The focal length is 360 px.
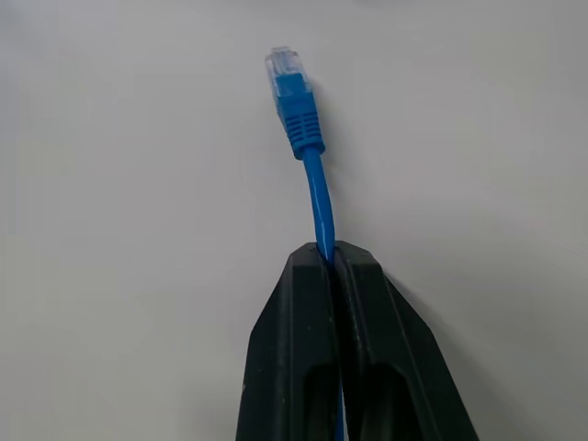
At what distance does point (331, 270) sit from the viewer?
8.7 centimetres

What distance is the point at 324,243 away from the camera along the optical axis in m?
0.091

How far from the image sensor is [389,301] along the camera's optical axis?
0.067 meters

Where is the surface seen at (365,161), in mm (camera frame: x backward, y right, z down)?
(-116, 24, -19)

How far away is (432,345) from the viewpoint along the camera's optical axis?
0.210 feet

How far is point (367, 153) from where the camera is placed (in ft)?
0.384

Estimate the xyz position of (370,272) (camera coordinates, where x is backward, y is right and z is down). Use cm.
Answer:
(-7.3, 1.6, 1.1)

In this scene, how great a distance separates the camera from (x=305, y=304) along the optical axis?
0.217ft

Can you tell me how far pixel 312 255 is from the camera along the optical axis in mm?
82

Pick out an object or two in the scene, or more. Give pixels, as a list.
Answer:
- blue cable (312, 188)

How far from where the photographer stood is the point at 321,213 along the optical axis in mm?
96
